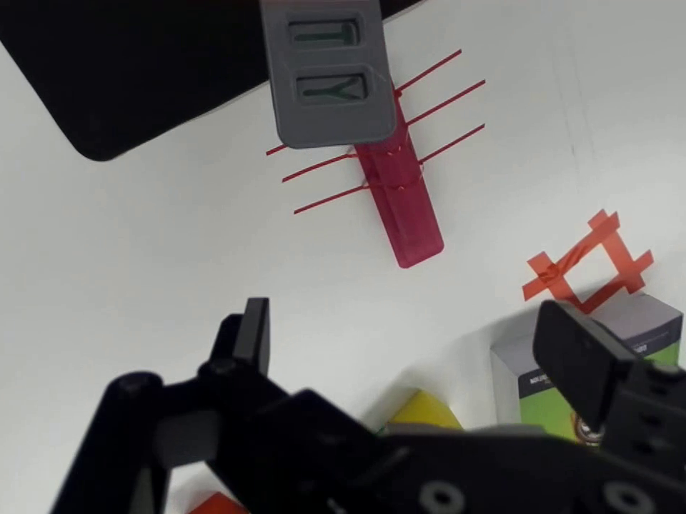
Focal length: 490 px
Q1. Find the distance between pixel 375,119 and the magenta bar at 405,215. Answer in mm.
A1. 197 mm

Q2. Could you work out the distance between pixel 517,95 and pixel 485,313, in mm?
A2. 204 mm

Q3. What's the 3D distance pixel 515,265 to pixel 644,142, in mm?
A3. 154 mm

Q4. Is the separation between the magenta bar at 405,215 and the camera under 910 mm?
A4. yes

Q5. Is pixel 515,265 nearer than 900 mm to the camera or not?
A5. yes

